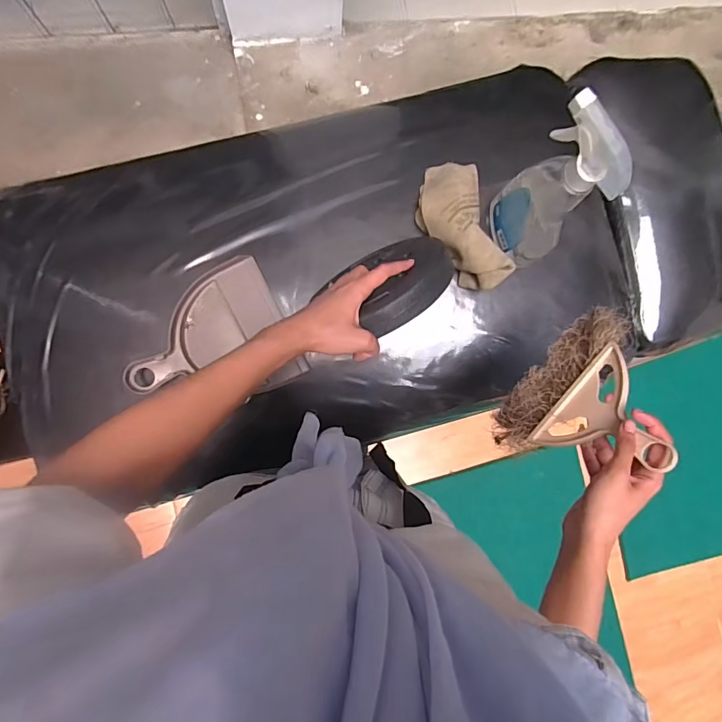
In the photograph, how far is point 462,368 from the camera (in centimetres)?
61.2

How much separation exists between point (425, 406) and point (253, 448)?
9.54 inches

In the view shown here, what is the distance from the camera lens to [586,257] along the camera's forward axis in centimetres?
61.9

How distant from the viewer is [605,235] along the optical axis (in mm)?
639

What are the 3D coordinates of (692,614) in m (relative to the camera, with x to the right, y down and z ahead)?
(1.054, 0.807, 1.328)

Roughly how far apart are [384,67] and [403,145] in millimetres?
809

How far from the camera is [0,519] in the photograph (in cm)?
21.4

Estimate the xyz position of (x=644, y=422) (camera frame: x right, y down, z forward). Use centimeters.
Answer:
(25.3, 5.6, 38.3)

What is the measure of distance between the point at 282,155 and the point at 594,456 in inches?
20.54

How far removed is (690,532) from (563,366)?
5.408 ft

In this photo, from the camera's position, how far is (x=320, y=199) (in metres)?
0.58

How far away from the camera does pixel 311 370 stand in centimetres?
57.8

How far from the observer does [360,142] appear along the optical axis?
23.78 inches

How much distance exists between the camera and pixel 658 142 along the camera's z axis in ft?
2.12

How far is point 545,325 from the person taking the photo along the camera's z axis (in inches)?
23.42

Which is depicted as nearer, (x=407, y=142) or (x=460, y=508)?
(x=407, y=142)

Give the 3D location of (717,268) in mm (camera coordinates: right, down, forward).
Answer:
(577, -148, 700)

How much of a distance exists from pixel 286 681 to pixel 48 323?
0.60 m

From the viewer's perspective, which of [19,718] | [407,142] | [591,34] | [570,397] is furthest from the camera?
[591,34]

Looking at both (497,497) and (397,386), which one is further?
(497,497)

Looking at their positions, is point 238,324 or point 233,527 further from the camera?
point 238,324

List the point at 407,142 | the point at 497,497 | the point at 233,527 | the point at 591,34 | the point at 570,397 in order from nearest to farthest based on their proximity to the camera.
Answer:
the point at 233,527, the point at 570,397, the point at 407,142, the point at 497,497, the point at 591,34

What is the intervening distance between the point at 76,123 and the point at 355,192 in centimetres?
102.0
